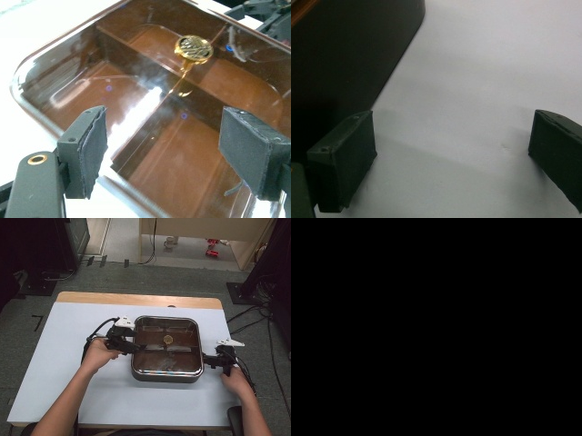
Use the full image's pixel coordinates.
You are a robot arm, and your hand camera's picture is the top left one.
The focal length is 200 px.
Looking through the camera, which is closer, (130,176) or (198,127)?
(130,176)

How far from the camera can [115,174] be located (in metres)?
0.139

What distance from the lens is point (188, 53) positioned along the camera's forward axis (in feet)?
0.564

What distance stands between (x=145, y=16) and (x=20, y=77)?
0.696 ft

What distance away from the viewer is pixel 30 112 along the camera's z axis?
0.155m

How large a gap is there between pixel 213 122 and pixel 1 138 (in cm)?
23.0

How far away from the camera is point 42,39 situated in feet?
0.945

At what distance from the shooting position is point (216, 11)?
269mm

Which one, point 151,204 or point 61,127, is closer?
point 151,204

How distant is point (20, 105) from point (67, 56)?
3.52 inches

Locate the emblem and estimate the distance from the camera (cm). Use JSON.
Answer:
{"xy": [195, 47], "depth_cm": 17.6}

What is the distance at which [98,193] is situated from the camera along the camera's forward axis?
0.186 meters

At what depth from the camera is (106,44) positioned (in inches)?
9.85

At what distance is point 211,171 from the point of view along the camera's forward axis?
20.7 cm

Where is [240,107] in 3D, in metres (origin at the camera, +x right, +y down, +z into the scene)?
(0.124, -0.002, 0.256)

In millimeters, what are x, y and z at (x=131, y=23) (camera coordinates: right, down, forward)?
(-21, -130, 300)

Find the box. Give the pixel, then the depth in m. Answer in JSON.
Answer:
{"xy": [91, 86], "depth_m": 0.248}

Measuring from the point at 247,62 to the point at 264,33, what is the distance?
4.2 cm

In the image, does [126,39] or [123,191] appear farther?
[126,39]
